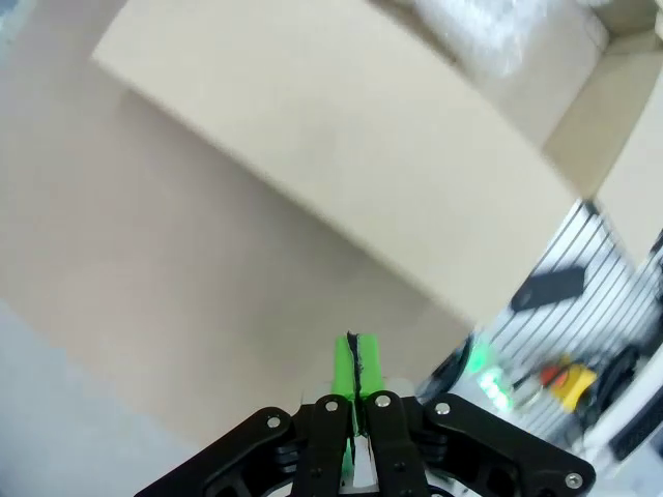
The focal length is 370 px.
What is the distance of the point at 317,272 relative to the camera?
1.147ft

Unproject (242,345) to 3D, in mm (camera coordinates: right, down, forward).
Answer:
(-96, 82, 368)

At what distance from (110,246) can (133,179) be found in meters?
0.073

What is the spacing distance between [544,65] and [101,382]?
605 millimetres

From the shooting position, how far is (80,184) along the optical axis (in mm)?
301

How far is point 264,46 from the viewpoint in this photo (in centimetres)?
18.7

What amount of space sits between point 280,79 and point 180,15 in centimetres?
7.7

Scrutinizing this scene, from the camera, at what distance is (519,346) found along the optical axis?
559 millimetres

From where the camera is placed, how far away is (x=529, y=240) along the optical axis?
0.238 metres

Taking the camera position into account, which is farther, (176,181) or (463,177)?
(176,181)

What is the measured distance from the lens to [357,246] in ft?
1.127

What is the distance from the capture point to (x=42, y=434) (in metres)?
0.433

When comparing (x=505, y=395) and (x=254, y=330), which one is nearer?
(x=254, y=330)

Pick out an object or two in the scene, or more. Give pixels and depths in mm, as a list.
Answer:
- bubble wrap [487, 30]: 251 mm

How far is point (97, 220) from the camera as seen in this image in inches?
12.36

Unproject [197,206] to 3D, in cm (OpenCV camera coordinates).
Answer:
(-12.6, -5.3, 32.0)

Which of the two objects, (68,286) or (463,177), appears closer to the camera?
(463,177)

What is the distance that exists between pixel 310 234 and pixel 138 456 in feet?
1.460
